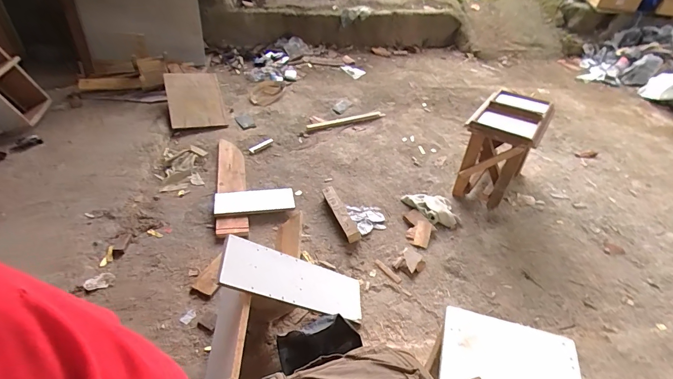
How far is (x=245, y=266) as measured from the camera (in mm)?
798

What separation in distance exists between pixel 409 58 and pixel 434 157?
3.774 ft

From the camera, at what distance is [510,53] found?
2.40 m

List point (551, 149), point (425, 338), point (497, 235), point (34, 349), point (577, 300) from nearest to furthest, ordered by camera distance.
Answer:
point (34, 349)
point (425, 338)
point (577, 300)
point (497, 235)
point (551, 149)

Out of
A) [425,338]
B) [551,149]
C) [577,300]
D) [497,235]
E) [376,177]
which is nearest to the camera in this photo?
[425,338]

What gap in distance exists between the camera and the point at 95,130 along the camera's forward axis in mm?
1533

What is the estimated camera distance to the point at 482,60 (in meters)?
2.37

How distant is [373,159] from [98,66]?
163.0 cm

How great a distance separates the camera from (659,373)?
0.85 meters

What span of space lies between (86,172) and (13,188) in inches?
8.52

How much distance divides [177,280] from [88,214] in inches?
16.01

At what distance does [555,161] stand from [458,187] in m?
0.61

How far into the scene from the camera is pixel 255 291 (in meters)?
0.79

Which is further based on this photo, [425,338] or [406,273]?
[406,273]

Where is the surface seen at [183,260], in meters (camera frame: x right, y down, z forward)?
(-0.456, 0.211, 1.050)

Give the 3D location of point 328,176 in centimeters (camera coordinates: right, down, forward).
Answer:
(-3.3, -5.3, 141.3)

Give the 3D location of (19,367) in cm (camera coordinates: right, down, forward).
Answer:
(-15.2, 8.5, 16.9)

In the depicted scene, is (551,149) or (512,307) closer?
(512,307)

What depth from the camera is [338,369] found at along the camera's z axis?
46.0 cm

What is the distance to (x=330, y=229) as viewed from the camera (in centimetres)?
119.3

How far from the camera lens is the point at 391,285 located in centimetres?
103.2

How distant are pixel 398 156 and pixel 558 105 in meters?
1.15
